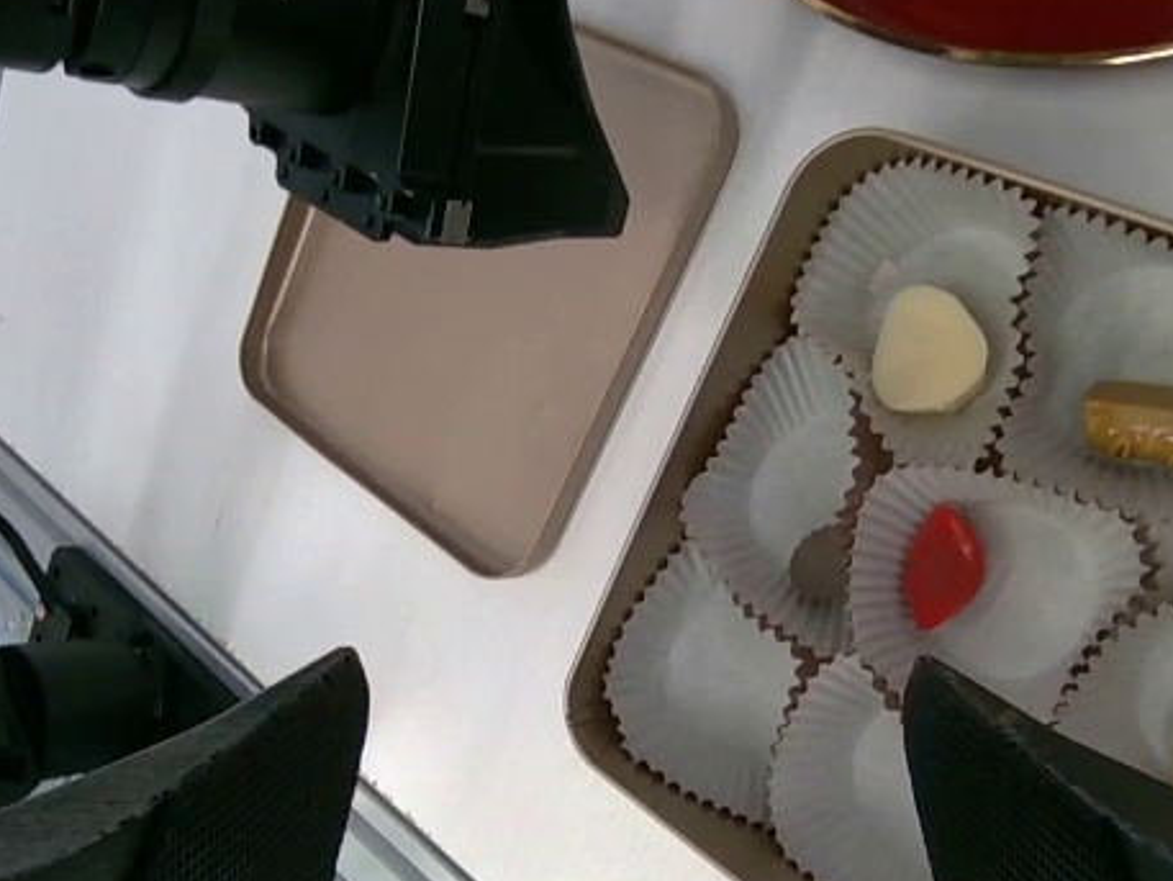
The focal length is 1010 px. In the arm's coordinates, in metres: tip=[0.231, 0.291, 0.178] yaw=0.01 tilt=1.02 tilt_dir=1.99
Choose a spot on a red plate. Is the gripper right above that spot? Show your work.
Red plate: at (968, 1)
Spot straight below the gripper: (938, 639)
Gap right in the picture ~ 0.010 m
Gap up in the picture ~ 0.176 m
Picture right, in the arm's axes = (cos(yaw), sin(yaw)) = (cos(0.01), sin(0.01)) = (1.000, 0.010)
Picture up, in the arm's axes = (-sin(yaw), cos(yaw)) = (-0.010, 1.000)
Move = gap right * picture right + gap up * picture up = 0.010 * (1.000, 0.010) + 0.176 * (-0.010, 1.000) = (0.008, 0.176) m
Goal = tip + move = (0.231, 0.291) + (0.008, 0.176) = (0.239, 0.467) m
Length of the move = sqrt(0.008**2 + 0.176**2) = 0.176 m
Lined up (within 0.02 m)? 0.176 >= 0.02, so no
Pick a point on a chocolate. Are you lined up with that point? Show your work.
Chocolate: at (1164, 425)
Spot straight below the gripper: (938, 639)
Gap right in the picture ~ 0.058 m
Gap up in the picture ~ 0.053 m
Picture right, in the arm's axes = (cos(yaw), sin(yaw)) = (cos(0.01), sin(0.01)) = (1.000, 0.010)
Picture up, in the arm's axes = (-sin(yaw), cos(yaw)) = (-0.010, 1.000)
Move = gap right * picture right + gap up * picture up = 0.058 * (1.000, 0.010) + 0.053 * (-0.010, 1.000) = (0.057, 0.054) m
Goal = tip + move = (0.231, 0.291) + (0.057, 0.054) = (0.288, 0.345) m
Length of the move = sqrt(0.057**2 + 0.054**2) = 0.079 m
Lined up (within 0.02 m)? 0.079 >= 0.02, so no
